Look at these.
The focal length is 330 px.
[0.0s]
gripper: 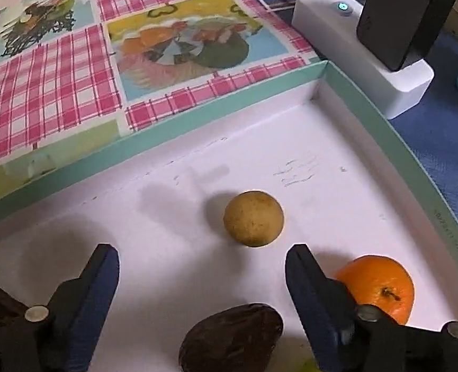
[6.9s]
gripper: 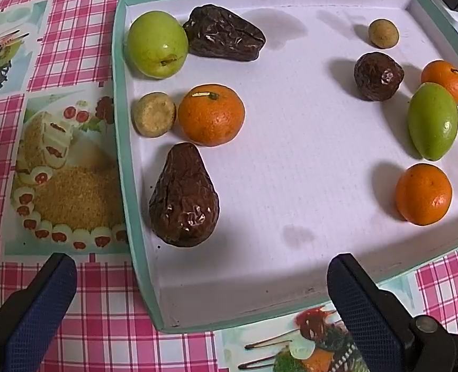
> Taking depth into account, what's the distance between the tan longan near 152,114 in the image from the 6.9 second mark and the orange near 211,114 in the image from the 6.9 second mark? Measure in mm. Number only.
34
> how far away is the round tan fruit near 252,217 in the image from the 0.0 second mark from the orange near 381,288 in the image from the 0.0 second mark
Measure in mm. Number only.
62
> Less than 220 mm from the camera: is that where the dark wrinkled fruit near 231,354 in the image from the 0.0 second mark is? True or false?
true
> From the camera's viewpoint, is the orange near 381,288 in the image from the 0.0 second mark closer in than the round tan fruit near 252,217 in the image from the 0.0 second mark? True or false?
true
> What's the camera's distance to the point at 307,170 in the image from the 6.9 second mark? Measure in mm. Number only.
187
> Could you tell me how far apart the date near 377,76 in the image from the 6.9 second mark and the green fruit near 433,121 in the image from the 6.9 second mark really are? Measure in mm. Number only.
47
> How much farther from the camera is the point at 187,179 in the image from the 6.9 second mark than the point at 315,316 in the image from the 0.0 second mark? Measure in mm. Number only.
66
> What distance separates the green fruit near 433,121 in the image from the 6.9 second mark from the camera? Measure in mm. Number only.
175
